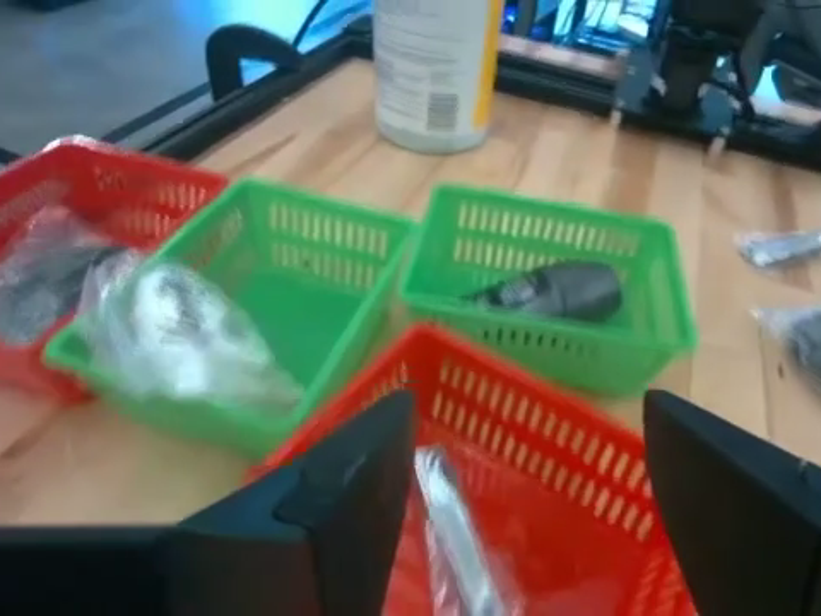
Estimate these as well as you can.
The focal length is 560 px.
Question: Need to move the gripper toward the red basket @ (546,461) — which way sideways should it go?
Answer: right

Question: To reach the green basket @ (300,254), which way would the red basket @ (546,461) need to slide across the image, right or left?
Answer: left

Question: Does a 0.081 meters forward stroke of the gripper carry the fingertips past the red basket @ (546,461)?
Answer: No.

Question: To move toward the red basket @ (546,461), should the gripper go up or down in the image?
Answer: down

